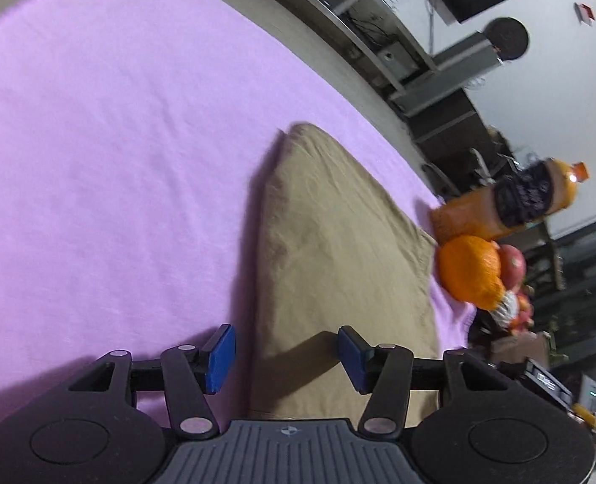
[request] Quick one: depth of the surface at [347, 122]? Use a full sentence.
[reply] The surface at [347, 122] sits 405 millimetres from the camera.
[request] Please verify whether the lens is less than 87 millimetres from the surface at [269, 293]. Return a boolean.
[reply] False
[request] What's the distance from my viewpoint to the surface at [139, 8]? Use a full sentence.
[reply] In this image, the depth of the surface at [139, 8] is roughly 198 millimetres.
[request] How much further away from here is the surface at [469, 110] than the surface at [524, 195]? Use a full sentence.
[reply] The camera's distance to the surface at [469, 110] is greater than its distance to the surface at [524, 195] by 1442 millimetres.
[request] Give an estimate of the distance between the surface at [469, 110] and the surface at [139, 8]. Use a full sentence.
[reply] A straight line from the surface at [469, 110] to the surface at [139, 8] would be 2241 millimetres long.
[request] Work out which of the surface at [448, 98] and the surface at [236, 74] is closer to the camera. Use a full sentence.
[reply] Of the surface at [448, 98] and the surface at [236, 74], nearest the camera position is the surface at [236, 74].
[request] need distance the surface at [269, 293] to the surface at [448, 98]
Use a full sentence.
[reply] A string stretched from the surface at [269, 293] to the surface at [448, 98] would measure 2394 millimetres.
